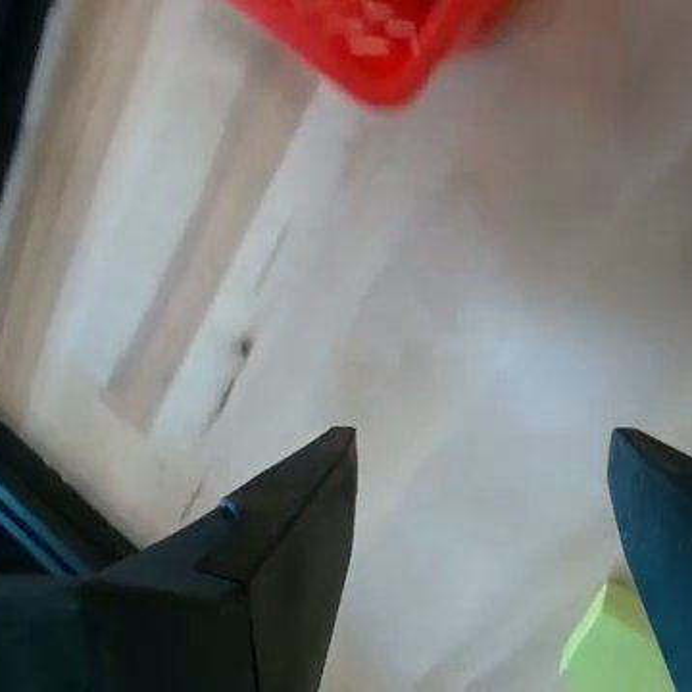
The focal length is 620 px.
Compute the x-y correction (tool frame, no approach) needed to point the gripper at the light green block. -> 0.039 m to the right, then 0.085 m down
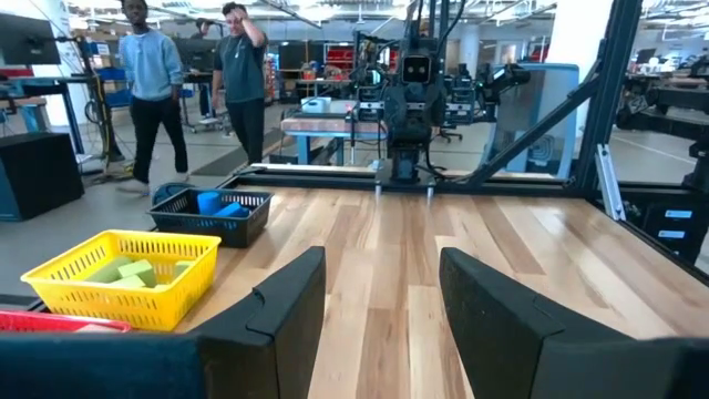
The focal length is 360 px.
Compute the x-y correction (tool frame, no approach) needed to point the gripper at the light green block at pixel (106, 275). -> 0.292 m to the left, then 0.157 m down
